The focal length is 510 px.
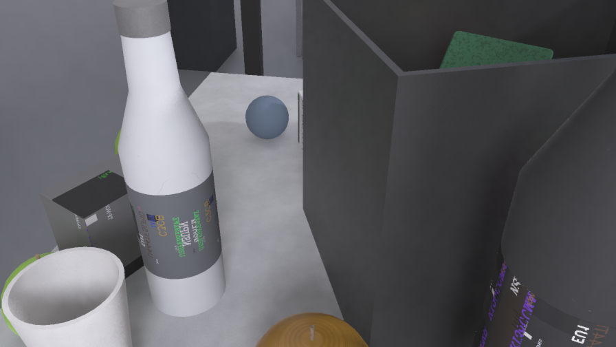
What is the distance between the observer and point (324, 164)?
392 mm

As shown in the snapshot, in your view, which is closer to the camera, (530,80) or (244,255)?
(530,80)

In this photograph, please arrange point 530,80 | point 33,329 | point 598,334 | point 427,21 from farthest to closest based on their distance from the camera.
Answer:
1. point 427,21
2. point 33,329
3. point 530,80
4. point 598,334

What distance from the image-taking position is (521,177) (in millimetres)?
218

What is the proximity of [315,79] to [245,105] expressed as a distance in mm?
336

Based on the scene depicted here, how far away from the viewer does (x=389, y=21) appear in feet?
1.384

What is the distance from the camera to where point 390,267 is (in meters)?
0.294

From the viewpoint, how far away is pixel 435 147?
25.5 centimetres

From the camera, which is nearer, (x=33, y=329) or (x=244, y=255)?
(x=33, y=329)

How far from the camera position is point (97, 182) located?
41.1cm

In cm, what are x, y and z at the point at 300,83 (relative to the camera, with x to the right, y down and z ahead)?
(-1.2, -13.8, 77.9)

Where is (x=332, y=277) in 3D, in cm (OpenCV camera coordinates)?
(2.0, 8.5, 41.4)

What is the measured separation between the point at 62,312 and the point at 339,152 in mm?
210

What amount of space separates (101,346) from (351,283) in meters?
0.164

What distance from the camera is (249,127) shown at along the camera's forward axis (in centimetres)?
61.3

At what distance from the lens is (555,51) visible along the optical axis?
1.556 feet

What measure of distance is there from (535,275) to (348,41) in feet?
0.531

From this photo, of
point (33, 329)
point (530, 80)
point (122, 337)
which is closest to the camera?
point (530, 80)

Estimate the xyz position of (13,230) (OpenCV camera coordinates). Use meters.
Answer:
(-1.112, 0.214, 1.919)

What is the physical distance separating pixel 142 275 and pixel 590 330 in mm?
342

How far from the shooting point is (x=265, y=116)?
59.6cm

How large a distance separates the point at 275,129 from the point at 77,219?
0.906 feet

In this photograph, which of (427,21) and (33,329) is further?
(427,21)
